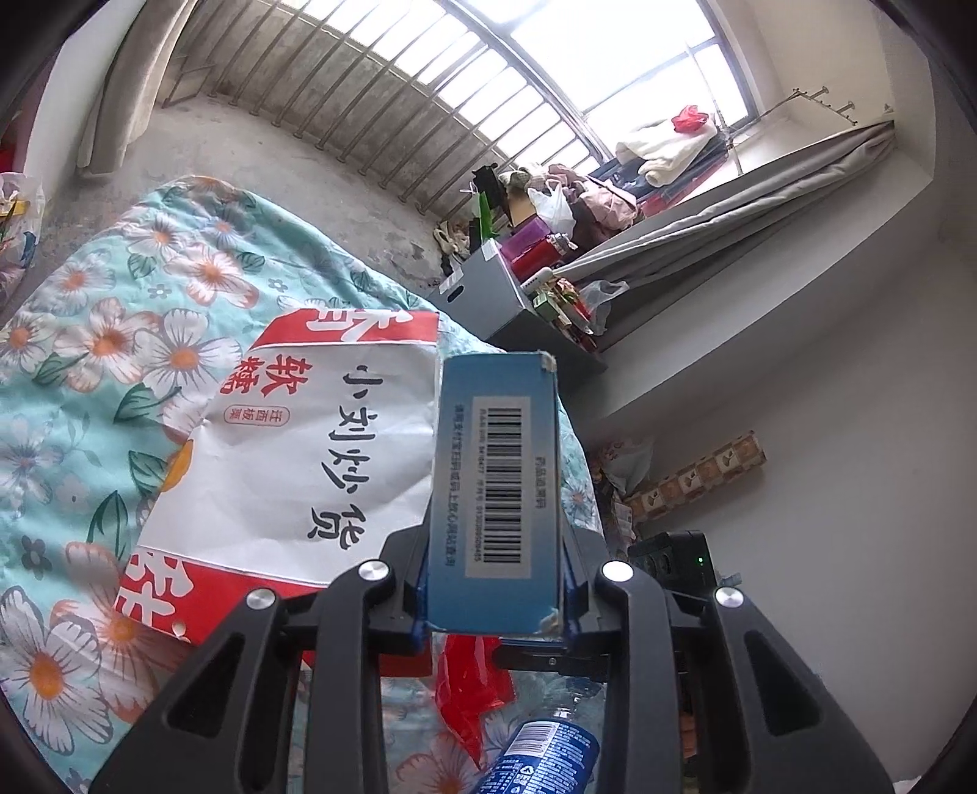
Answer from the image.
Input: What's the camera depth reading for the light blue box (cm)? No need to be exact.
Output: 8 centimeters
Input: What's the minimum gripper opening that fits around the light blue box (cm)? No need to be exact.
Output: 3 centimeters
